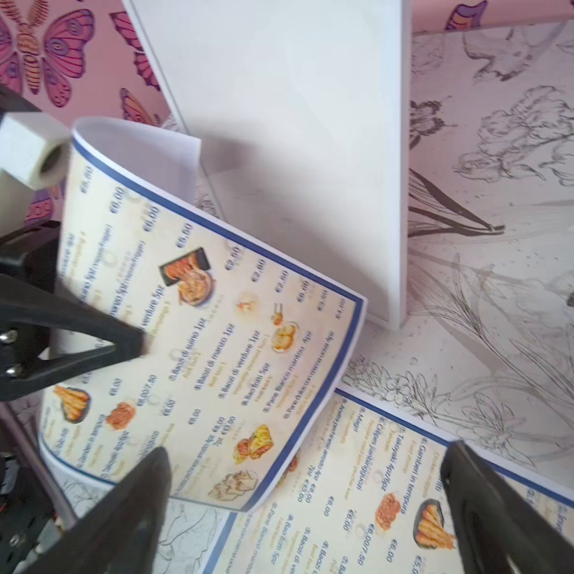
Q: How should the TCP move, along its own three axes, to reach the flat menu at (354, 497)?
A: Right by 3.6 cm; down by 17.1 cm; forward by 9.6 cm
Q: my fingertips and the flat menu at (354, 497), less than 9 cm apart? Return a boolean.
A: False
